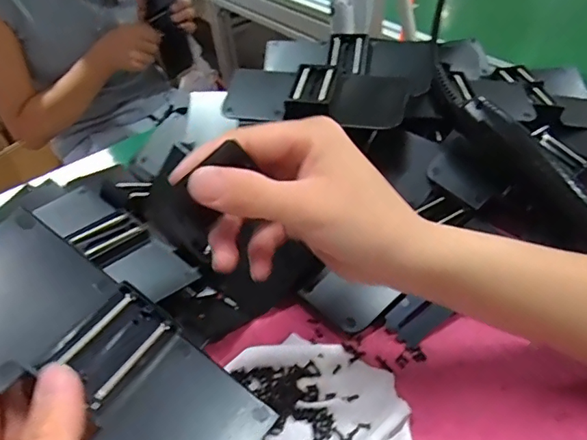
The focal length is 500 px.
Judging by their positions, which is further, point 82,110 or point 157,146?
point 82,110

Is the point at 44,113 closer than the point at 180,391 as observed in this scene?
No

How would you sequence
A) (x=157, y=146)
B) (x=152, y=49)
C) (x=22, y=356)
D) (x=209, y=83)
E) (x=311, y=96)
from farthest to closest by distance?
(x=209, y=83) > (x=152, y=49) > (x=157, y=146) > (x=311, y=96) > (x=22, y=356)

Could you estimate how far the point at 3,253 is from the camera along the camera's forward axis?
0.774 feet

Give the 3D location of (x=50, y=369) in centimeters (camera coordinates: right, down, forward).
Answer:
(-9.7, 6.0, 20.0)

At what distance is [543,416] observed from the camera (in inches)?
12.42

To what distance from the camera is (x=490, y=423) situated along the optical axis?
319mm

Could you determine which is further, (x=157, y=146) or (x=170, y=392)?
(x=157, y=146)

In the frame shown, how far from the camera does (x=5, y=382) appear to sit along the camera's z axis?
0.206 meters

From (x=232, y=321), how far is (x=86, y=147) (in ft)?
2.228

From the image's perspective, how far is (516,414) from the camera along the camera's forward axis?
0.321 meters

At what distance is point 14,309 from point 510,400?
298 millimetres

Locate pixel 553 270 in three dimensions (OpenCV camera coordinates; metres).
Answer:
(0.139, 0.027, 0.266)

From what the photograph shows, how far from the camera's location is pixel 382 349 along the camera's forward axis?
1.186ft

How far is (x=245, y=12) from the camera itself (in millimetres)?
1113

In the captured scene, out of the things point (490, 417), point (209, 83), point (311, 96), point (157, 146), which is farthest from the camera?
point (209, 83)

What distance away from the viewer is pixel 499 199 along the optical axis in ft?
1.367

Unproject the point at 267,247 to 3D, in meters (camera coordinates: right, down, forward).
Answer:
(-0.014, 0.015, 0.269)

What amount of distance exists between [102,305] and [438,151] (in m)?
0.326

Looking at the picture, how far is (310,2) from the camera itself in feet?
3.069

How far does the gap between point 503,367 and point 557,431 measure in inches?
1.94

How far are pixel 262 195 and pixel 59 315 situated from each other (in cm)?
11.0

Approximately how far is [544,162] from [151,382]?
0.327 meters
